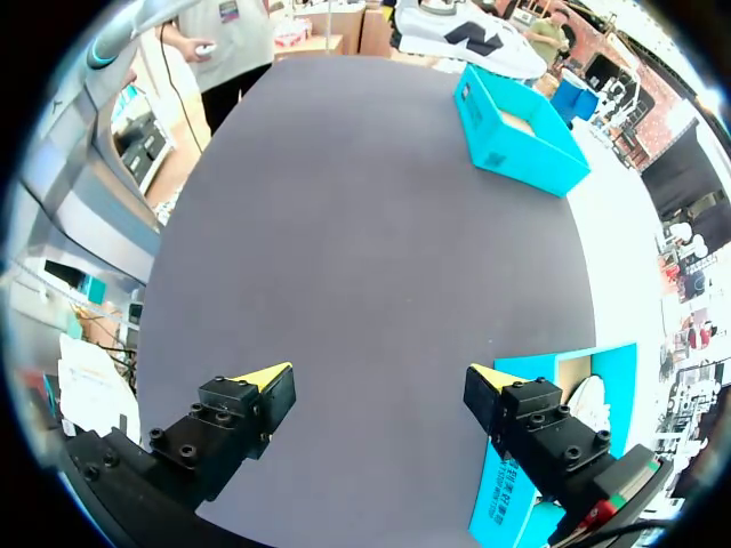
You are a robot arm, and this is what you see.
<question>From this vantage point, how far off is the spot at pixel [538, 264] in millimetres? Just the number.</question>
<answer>420</answer>
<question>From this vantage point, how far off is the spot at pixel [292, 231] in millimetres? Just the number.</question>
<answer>369</answer>
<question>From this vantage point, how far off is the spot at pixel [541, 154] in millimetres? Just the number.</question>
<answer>387</answer>
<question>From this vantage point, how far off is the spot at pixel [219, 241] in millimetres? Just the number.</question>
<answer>347</answer>
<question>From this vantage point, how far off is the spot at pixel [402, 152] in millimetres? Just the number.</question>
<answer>453</answer>
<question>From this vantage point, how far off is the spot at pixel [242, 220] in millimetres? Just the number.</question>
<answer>363</answer>
